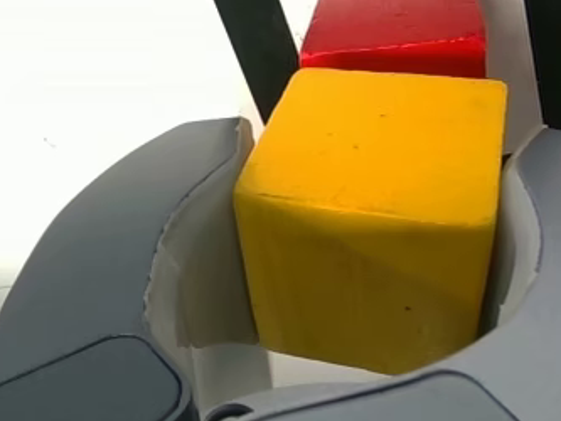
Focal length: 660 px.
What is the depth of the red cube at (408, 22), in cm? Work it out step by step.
Physical size ≈ 4.3 cm
Opposite edges: (311, 16), (486, 27)
Apparent size = √((486 − 311)² + (27 − 16)²) = 175 px
Depth = focal length × physical size / apparent size = 660 × 4.3 / 175 = 16.2 cm
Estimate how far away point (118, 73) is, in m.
0.206
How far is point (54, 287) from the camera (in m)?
0.084
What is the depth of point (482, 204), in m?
0.093
